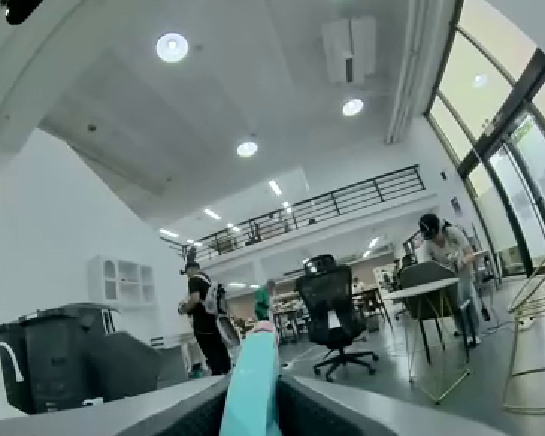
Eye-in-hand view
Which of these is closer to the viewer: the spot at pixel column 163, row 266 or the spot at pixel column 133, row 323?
The spot at pixel column 133, row 323
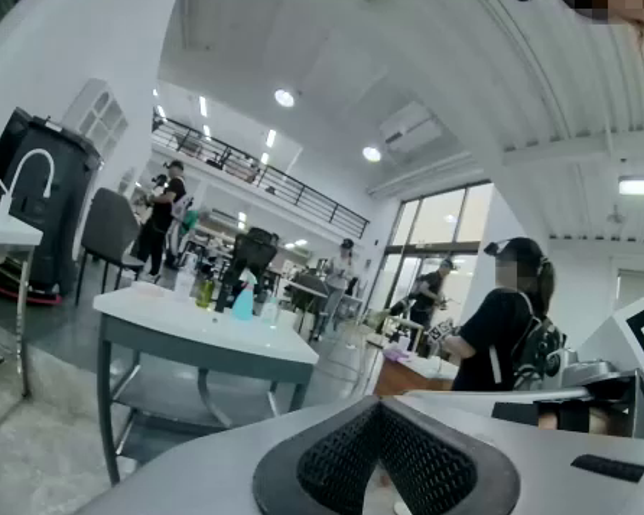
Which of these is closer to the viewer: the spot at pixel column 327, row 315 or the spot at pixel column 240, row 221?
The spot at pixel column 327, row 315
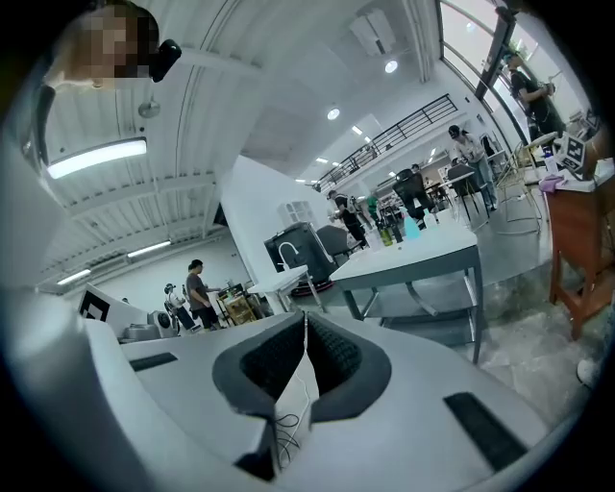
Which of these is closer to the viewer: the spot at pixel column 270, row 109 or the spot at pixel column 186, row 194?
The spot at pixel column 186, row 194
